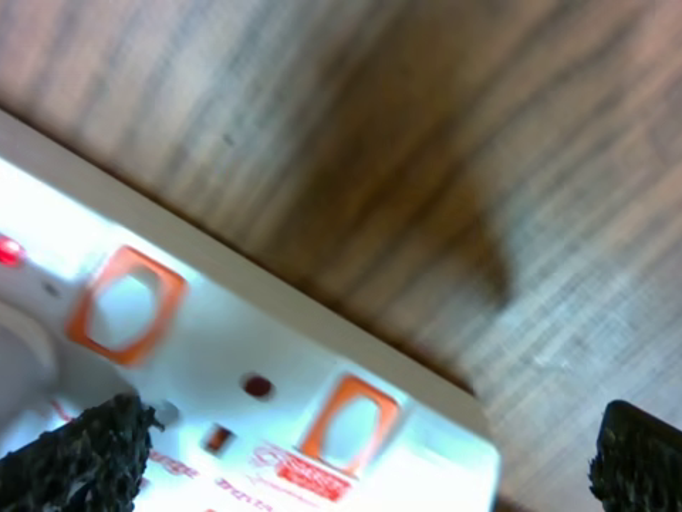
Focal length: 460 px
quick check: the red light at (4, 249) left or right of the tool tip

Left, that's it.

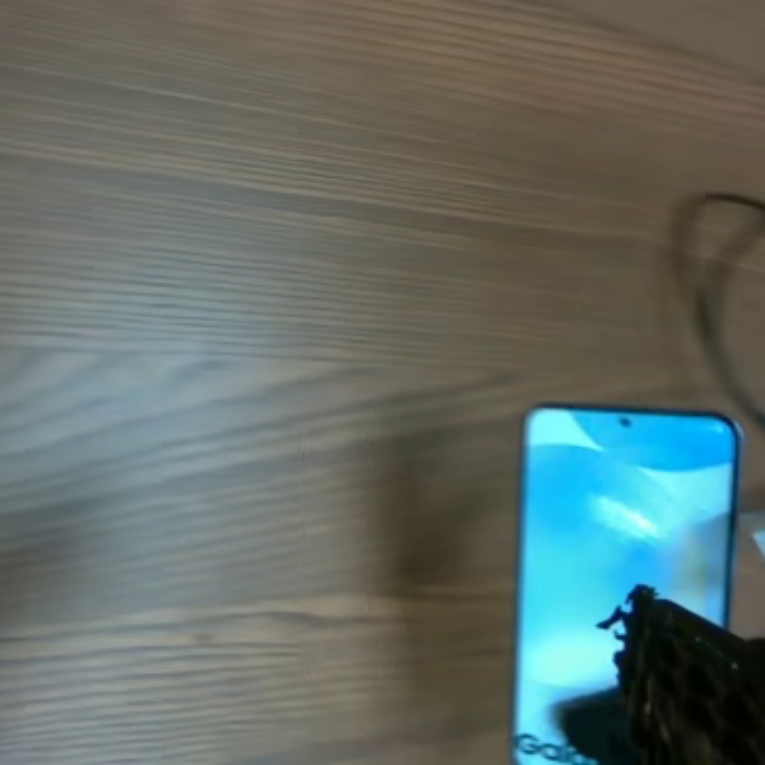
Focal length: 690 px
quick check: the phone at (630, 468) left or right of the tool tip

Right, that's it.

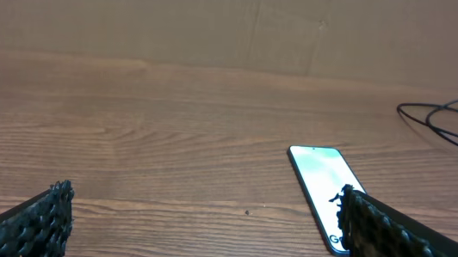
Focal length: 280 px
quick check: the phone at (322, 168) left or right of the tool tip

Right, that's it.

